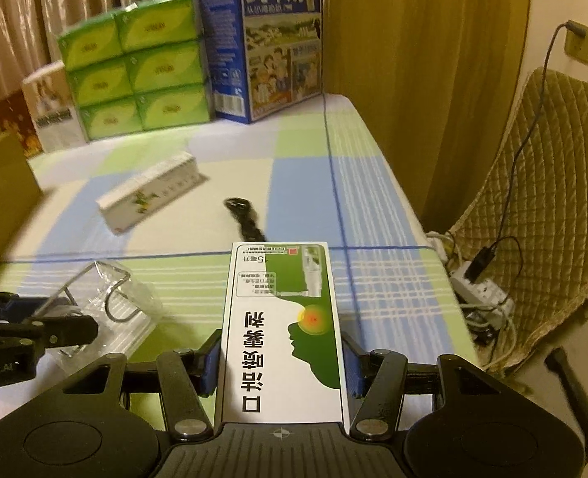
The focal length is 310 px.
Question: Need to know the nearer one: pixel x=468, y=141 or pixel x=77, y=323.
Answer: pixel x=77, y=323

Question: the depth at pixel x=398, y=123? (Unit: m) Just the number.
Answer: 0.676

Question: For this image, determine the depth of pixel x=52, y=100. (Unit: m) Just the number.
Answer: 0.426

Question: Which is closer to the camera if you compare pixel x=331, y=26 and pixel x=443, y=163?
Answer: pixel x=331, y=26

